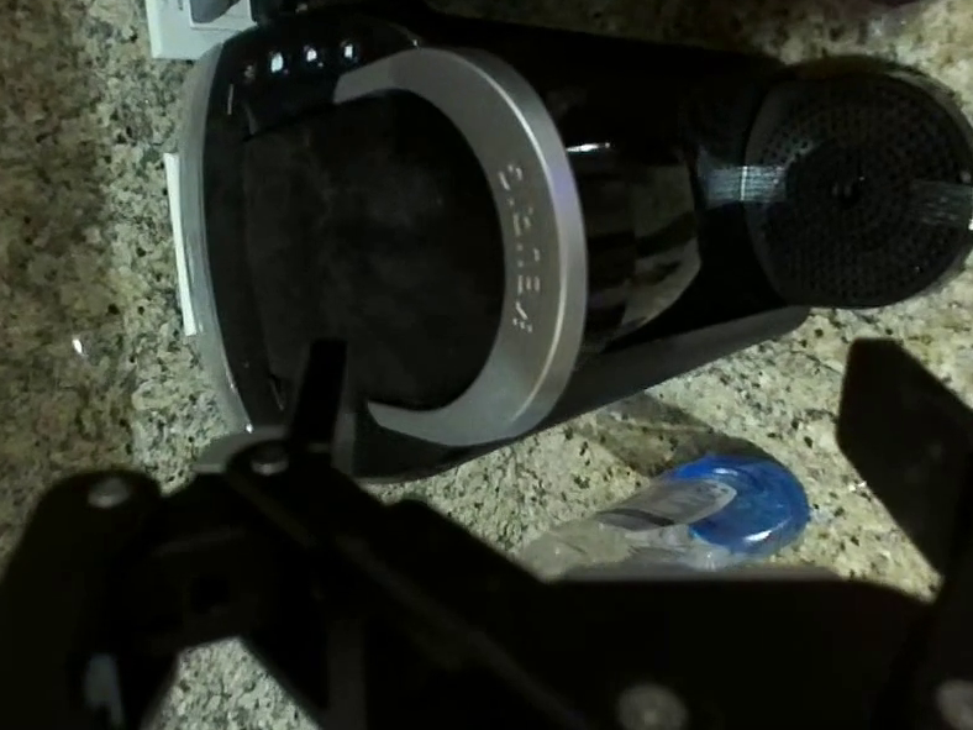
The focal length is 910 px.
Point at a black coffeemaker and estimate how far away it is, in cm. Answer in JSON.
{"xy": [551, 209], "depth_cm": 24.6}
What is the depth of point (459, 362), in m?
0.28
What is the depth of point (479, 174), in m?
0.27
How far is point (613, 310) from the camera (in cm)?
31.4
